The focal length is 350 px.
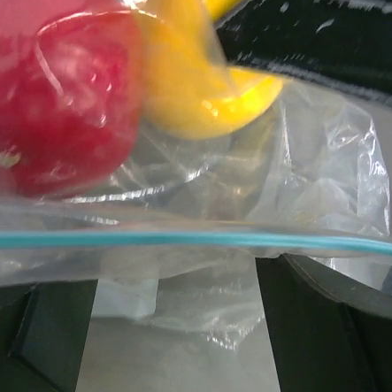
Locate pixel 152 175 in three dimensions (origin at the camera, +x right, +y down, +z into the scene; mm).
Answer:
(-21, -10, 165)

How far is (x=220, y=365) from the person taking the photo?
187 millimetres

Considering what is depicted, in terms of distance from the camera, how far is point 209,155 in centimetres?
18.2

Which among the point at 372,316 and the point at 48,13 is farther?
the point at 48,13

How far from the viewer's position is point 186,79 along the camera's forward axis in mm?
123

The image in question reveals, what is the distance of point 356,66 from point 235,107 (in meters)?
0.045

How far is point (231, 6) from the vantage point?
106 mm

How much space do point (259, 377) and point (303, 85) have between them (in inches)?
7.04

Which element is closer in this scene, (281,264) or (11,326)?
(11,326)

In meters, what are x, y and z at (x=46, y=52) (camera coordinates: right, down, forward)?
(-0.042, -0.040, 0.093)

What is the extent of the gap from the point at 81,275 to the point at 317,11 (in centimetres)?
11.1

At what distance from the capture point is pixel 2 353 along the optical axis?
0.218 ft

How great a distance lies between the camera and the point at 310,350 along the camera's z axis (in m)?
0.090

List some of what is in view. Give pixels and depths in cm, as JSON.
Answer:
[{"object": "red fruit", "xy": [19, 88], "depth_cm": 9.2}]

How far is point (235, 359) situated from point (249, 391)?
0.070 ft

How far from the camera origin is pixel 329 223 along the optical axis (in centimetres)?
22.8

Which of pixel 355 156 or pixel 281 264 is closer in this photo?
pixel 281 264

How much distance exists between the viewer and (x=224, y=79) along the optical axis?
0.126 metres
